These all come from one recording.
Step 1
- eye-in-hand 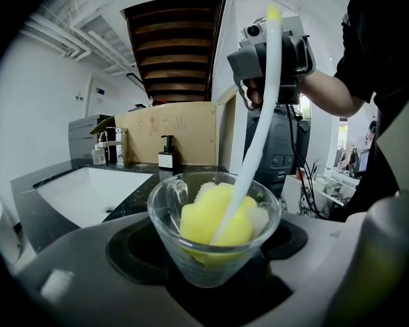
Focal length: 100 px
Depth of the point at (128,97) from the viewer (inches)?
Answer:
91.2
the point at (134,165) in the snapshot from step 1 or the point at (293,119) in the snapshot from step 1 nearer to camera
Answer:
point at (134,165) in the snapshot from step 1
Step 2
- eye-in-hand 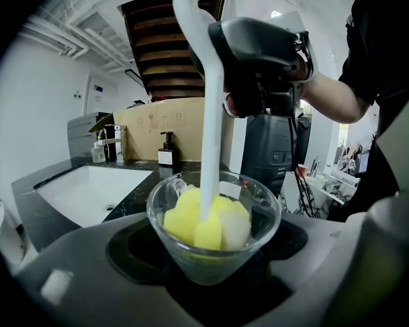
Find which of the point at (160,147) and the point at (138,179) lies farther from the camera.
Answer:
point at (160,147)
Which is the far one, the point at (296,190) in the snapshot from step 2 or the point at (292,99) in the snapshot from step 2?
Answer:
point at (296,190) in the snapshot from step 2
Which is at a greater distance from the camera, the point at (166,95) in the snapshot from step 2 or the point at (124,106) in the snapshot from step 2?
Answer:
point at (124,106) in the snapshot from step 2
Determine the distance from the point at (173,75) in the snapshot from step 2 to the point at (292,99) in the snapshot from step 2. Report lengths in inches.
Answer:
87.7
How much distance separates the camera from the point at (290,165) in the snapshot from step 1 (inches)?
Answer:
31.4
